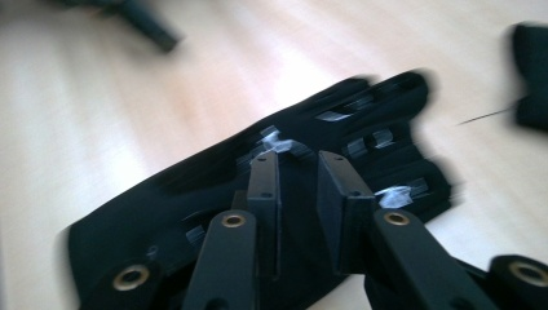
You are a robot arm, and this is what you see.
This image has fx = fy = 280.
[request] How far back from the lens is the black glove located at x=297, y=218? Tell me briefly.
[reply] It's about 0.133 m away.
[request] Along the viewing direction, how far away is pixel x=107, y=144? Tell me briefly.
[reply] Roughly 0.174 m from the viewpoint.
[request] Pixel x=107, y=133 further away than pixel x=362, y=43? (Y/N)
[reply] N.
